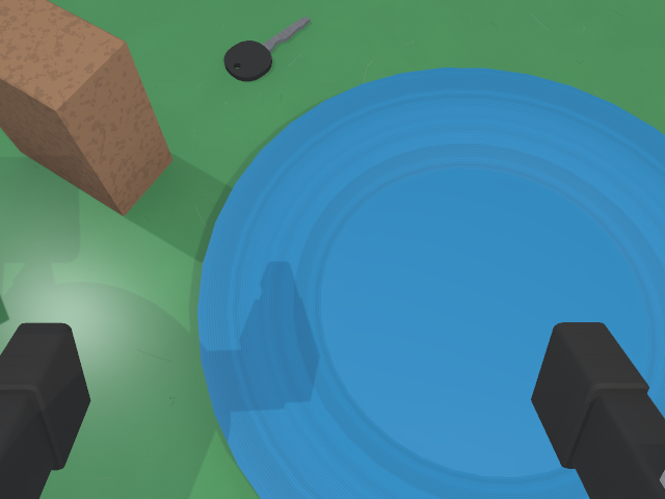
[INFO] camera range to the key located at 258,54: 316 mm
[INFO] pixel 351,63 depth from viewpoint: 320 mm
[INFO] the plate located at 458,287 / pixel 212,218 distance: 121 mm
